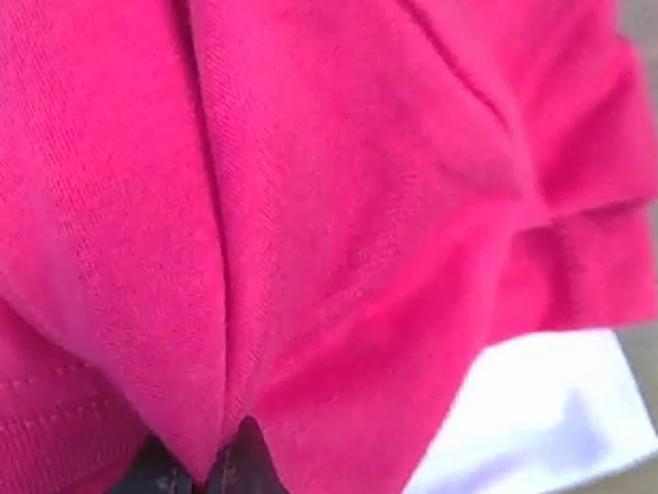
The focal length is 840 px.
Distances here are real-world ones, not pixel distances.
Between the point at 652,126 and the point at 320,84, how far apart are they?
10.1 cm

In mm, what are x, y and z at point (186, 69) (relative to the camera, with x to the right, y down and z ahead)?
(-21, -25, 122)

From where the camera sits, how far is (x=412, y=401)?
16.0cm

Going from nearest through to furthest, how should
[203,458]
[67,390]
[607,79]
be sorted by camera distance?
[203,458] → [67,390] → [607,79]

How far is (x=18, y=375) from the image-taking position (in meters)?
0.131

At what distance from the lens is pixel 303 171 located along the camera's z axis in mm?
129

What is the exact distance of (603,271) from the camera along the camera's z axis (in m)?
0.214

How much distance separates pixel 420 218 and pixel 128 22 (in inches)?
2.34

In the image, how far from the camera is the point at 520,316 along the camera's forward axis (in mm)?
217

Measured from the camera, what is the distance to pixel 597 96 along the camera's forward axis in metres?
0.196

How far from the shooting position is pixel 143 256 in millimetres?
112

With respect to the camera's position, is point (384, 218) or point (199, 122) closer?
point (199, 122)

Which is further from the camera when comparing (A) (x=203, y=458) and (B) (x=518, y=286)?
(B) (x=518, y=286)

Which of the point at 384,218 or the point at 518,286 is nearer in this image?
the point at 384,218

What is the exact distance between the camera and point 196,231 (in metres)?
0.114

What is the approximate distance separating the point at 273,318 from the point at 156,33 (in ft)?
0.146

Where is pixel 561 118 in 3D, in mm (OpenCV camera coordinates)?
(51, -28, 195)

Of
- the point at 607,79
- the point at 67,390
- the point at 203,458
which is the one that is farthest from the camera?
the point at 607,79

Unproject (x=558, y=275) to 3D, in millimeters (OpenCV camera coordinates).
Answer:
(57, 8, 214)

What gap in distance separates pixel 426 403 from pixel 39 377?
7.3cm

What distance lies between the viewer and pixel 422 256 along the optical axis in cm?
15.4
